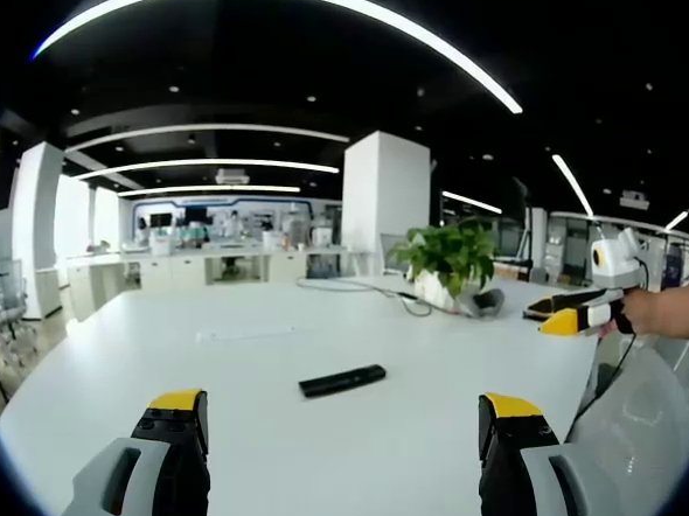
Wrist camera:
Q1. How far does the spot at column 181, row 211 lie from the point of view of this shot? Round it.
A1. Roughly 4.4 m.

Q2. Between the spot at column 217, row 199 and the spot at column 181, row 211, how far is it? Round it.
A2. Roughly 0.9 m.

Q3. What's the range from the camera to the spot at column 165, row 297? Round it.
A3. Roughly 0.8 m.

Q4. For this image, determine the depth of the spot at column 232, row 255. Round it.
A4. Roughly 2.5 m.

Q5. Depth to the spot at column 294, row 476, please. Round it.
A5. Roughly 0.2 m.

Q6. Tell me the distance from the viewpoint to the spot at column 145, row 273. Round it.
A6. Roughly 2.0 m.

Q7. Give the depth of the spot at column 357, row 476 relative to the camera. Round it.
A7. Roughly 0.2 m.

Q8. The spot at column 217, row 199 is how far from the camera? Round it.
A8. Roughly 4.8 m.

